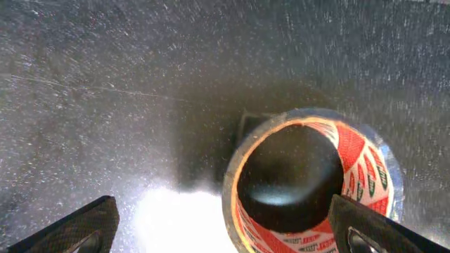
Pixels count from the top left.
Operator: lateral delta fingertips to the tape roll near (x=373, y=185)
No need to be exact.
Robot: Laterally, the tape roll near (x=373, y=185) lies away from the gripper tips by 8 centimeters to the right.
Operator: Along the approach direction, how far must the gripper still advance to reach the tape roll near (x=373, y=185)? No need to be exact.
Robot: In the pointing direction, the distance still to close between the jaws and the tape roll near (x=373, y=185) is 2 centimeters.
